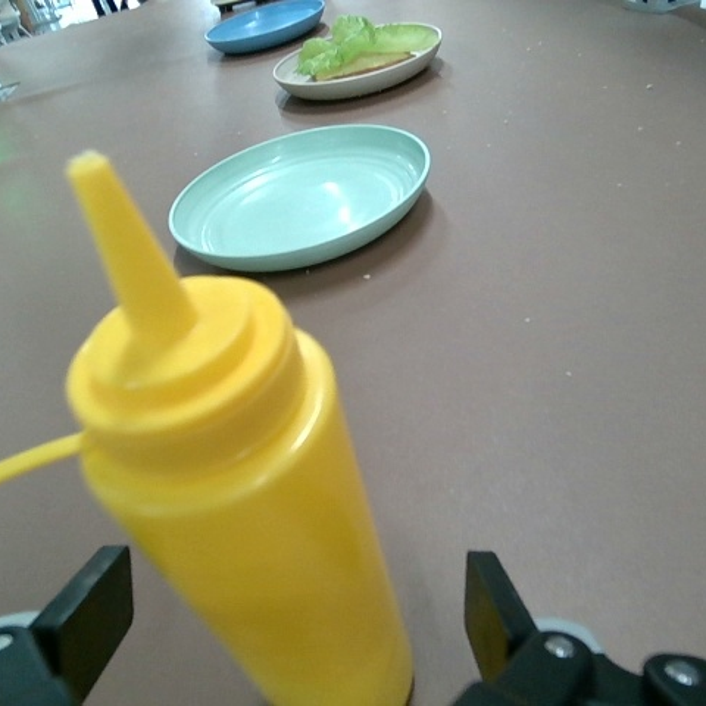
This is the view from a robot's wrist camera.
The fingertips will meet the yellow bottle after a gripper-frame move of eight millimetres left, fifty-four millimetres up and seventy-four millimetres back.
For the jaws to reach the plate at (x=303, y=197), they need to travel sixteen millimetres left, one hundred fifty millimetres up and three hundred four millimetres forward.
